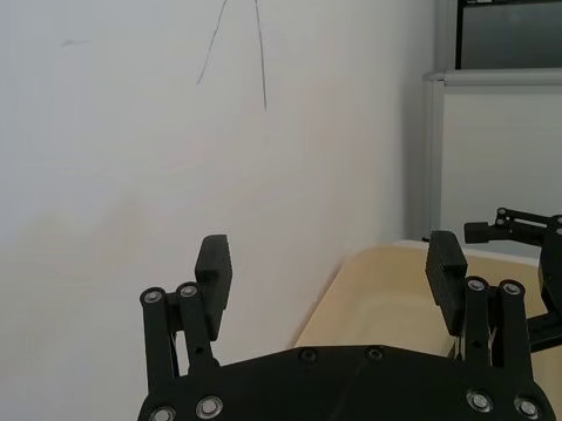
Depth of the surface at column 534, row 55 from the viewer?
47.4 inches

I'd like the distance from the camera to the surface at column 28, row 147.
8.2 inches

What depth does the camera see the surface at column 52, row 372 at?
9.0 inches

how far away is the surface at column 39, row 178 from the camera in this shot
8.5 inches

